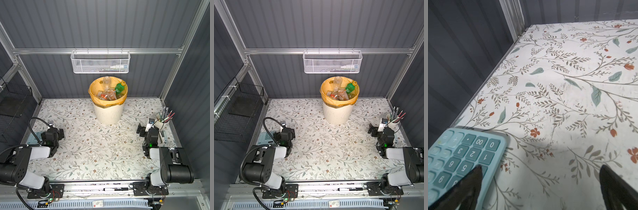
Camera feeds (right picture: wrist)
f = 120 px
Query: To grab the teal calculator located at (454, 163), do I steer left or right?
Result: Left, no doubt.
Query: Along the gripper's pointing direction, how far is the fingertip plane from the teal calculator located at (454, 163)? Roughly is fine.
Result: That'd be 2 in.
